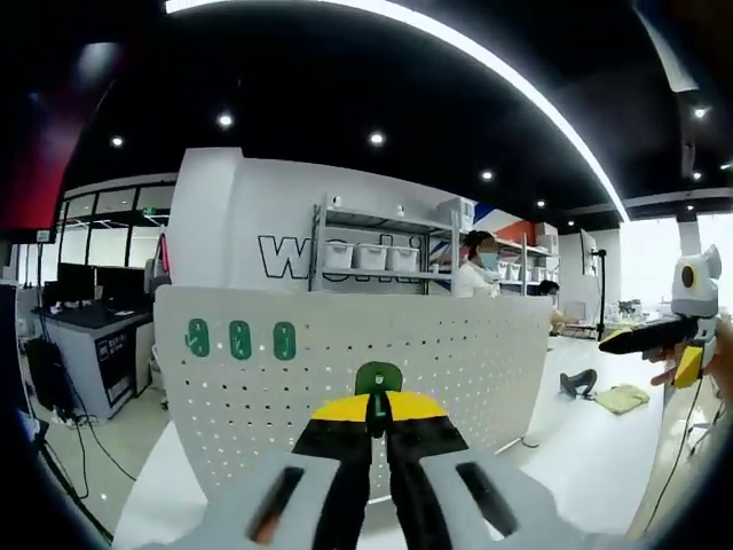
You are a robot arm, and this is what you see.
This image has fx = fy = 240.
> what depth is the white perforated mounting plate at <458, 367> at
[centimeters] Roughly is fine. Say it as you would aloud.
thirty-four centimetres
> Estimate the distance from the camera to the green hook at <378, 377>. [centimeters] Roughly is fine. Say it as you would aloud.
twelve centimetres
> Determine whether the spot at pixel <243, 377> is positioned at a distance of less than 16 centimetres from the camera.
nope
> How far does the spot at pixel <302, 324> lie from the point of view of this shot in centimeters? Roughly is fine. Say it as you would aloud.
twenty-six centimetres
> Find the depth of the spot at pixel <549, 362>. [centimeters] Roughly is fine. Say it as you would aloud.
ninety-seven centimetres
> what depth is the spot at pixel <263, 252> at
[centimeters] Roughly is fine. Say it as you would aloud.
two hundred forty-four centimetres
